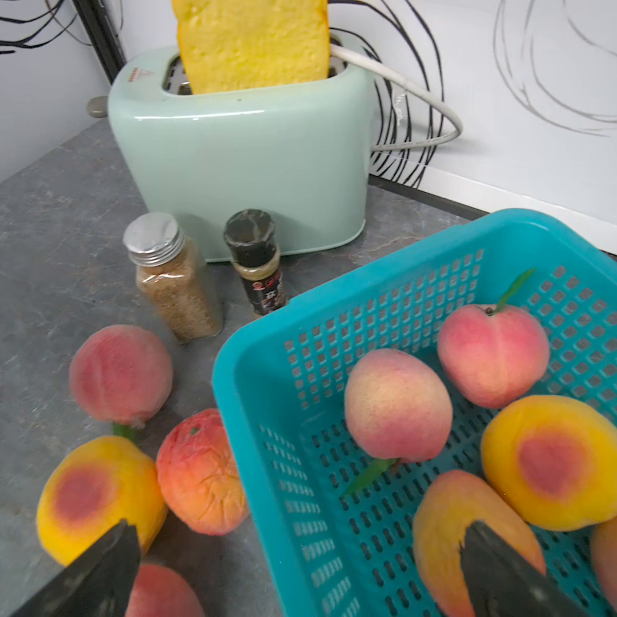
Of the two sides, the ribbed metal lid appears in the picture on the left.
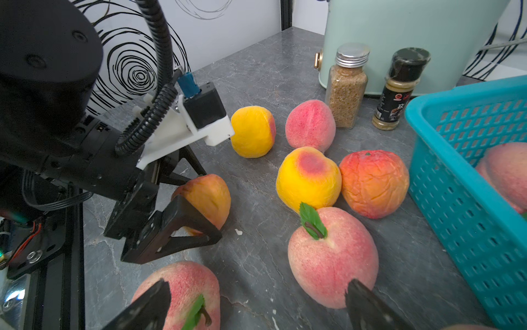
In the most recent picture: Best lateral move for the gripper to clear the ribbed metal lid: left.
